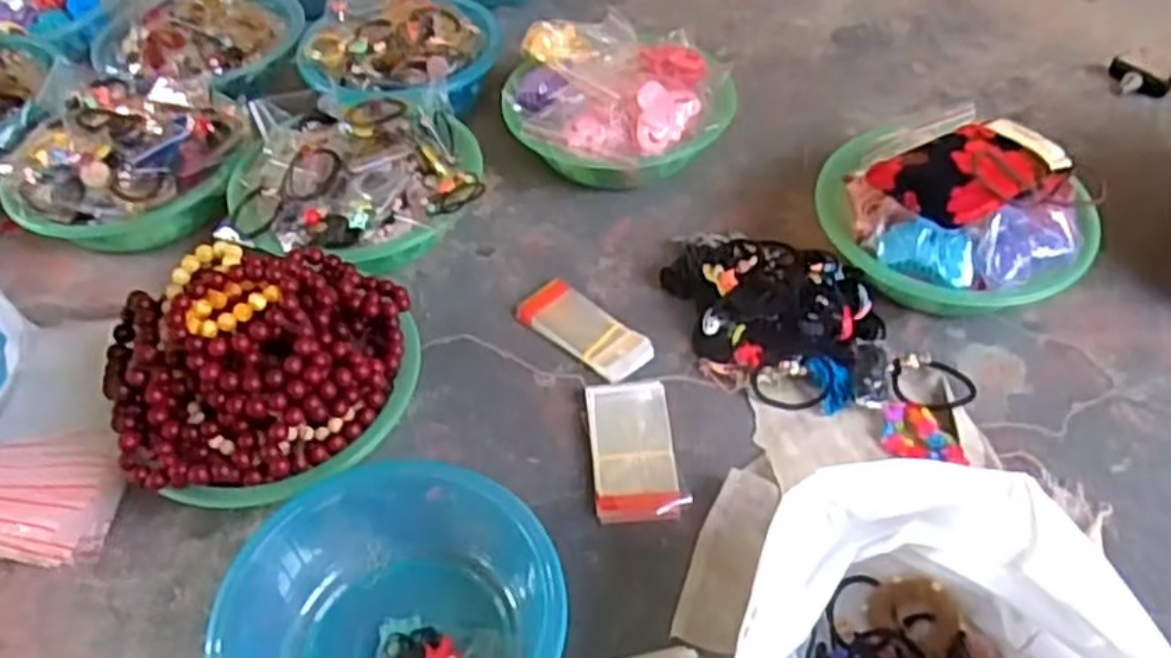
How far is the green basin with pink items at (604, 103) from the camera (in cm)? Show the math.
Opposite edges: (499, 104), (737, 104)
Physical span ≈ 25.2 cm
Apparent span = 737 - 499 = 238 px
Focal length ≈ 920 px
Depth = focal length × physical span / apparent span = 920 × 25.2 / 238 = 97.4 cm
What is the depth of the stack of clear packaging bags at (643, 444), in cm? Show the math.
Opposite edges: (632, 382), (646, 521)
Physical span ≈ 11.3 cm
Apparent span = √((646 - 632)² + (521 - 382)²) = 140 px
Depth = focal length × physical span / apparent span = 920 × 11.3 / 140 = 74.3 cm
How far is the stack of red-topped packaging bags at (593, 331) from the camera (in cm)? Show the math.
Opposite edges: (529, 294), (641, 367)
Physical span ≈ 12.0 cm
Apparent span = √((641 - 529)² + (367 - 294)²) = 134 px
Depth = focal length × physical span / apparent span = 920 × 12.0 / 134 = 82.4 cm
